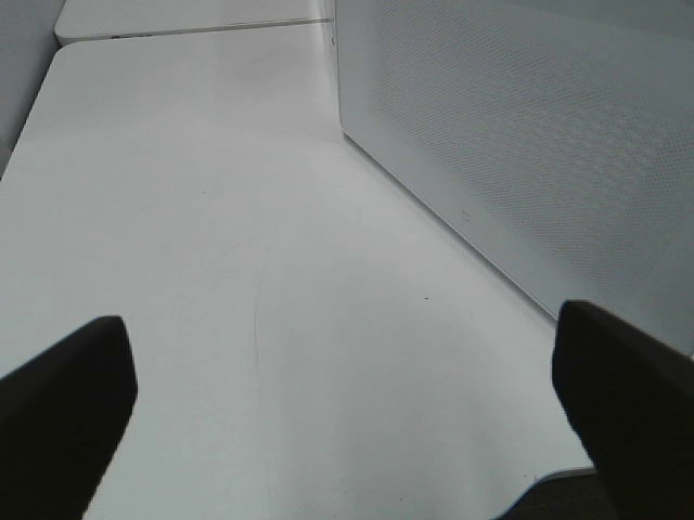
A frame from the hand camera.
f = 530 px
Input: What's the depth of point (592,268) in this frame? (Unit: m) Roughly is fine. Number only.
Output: 0.34
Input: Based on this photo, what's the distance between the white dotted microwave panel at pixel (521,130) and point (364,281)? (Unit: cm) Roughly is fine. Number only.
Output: 17
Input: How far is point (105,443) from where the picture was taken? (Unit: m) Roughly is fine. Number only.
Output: 0.11
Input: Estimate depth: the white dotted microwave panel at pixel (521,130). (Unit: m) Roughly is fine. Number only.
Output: 0.34
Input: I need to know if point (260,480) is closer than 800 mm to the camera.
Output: Yes
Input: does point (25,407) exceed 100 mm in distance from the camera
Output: No
